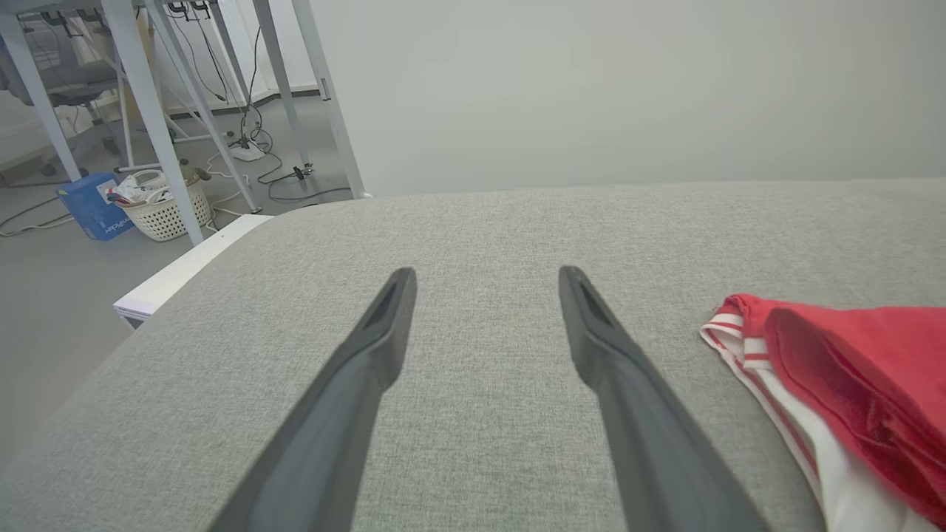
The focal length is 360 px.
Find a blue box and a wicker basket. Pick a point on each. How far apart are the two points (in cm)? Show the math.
Blue box: pixel (103, 220), depth ~ 124.2 cm
Wicker basket: pixel (156, 216), depth ~ 114.0 cm
Difference in the image plane ~ 30.1 cm
Depth difference = 124.2 - 114.0 = 10.2 cm
Total distance = sqrt(difference in the image plane**2 + depth difference**2) = sqrt(30.1**2 + 10.2**2) = 31.8 cm
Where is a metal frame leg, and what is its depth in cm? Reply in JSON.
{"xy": [179, 54], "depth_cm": 101.1}
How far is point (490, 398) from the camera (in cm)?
19.8
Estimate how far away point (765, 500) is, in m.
0.146
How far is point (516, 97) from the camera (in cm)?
56.7
